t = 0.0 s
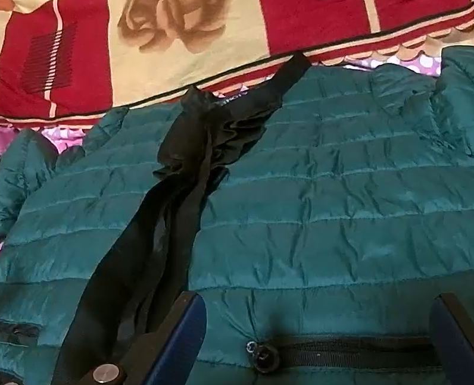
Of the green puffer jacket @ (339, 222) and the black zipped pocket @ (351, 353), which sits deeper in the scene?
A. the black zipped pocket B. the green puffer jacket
B
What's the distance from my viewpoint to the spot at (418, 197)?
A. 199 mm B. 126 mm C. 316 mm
A
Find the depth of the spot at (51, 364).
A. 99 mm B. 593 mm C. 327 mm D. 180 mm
D
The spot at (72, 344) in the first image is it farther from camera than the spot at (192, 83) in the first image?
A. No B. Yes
A
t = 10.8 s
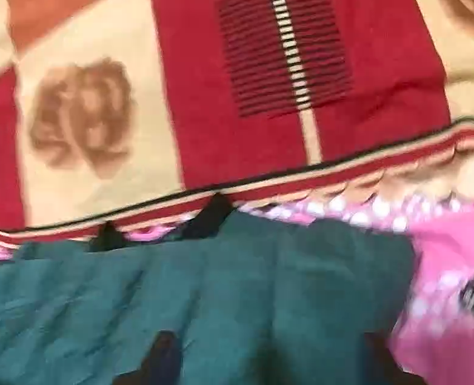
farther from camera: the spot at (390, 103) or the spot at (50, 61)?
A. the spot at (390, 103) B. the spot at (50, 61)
B
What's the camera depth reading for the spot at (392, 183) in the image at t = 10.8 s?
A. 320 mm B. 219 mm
A
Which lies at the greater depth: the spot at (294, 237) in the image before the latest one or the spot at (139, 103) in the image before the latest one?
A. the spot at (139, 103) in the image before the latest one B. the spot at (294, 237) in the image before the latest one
A
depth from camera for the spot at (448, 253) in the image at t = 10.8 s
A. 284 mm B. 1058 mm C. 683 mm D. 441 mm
A
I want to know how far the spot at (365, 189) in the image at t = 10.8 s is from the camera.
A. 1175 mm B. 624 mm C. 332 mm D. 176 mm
C
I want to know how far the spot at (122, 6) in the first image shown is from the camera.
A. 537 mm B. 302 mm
A
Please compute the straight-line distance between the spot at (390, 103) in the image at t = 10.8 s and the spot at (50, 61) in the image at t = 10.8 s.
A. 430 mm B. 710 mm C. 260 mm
A
